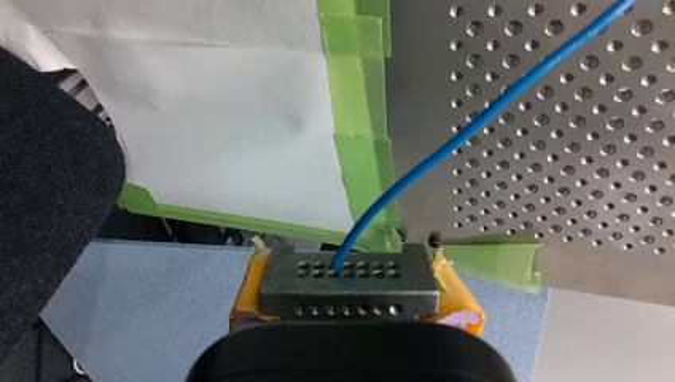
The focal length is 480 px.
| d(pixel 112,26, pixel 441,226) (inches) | 12.2 |
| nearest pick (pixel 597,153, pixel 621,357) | pixel 597,153 |
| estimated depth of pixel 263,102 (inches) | 14.2 |
